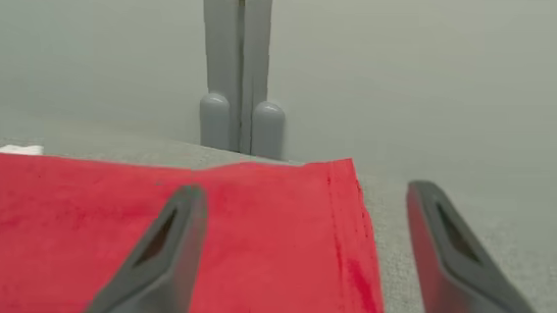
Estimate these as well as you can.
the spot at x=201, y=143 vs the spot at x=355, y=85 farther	the spot at x=201, y=143
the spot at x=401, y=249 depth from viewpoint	27 centimetres
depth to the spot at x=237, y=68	59 centimetres
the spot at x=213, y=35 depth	57 centimetres
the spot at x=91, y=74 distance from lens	64 centimetres
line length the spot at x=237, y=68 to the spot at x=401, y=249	38 centimetres
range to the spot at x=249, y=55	58 centimetres
